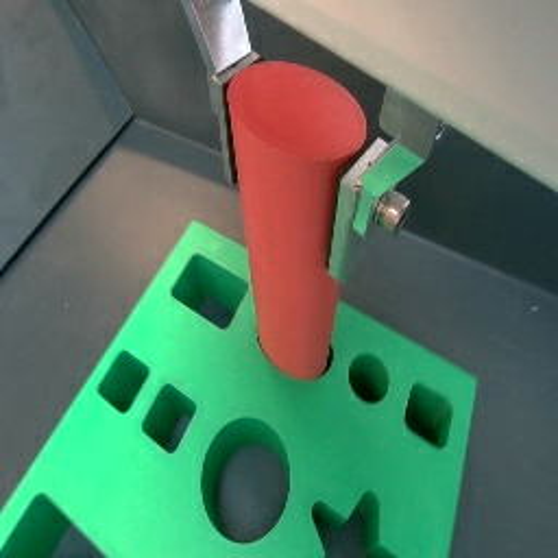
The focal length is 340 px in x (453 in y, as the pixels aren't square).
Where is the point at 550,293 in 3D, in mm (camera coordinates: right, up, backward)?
(248, -10, -301)

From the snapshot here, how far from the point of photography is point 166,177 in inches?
14.99

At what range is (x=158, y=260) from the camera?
33.1 cm

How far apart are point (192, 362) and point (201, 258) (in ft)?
0.230

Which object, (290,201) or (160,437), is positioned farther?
(160,437)

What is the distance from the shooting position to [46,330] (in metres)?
0.300

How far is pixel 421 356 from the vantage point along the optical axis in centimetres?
22.8

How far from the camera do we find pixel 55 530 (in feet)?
0.727

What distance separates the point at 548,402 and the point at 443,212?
5.47 inches

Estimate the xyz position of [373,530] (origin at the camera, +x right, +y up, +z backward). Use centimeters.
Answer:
(5.9, -11.0, -19.6)

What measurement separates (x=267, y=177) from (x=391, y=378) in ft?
0.486

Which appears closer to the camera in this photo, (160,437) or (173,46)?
(160,437)

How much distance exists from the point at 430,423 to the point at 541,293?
0.160 meters

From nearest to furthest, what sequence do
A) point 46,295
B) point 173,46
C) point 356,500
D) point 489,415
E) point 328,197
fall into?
point 328,197 < point 356,500 < point 489,415 < point 46,295 < point 173,46

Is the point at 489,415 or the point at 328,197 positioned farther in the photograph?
the point at 489,415

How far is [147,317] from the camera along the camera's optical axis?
24.7 centimetres

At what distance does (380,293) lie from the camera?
0.307 meters

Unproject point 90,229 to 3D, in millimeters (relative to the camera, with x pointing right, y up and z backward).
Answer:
(-189, 38, -351)

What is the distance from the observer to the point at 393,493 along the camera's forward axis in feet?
0.633

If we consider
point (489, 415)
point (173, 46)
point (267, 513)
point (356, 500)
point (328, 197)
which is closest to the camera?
point (328, 197)

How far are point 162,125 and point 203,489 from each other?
0.331 meters

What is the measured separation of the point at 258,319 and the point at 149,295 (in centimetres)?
10.2

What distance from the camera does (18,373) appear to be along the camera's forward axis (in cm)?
28.3
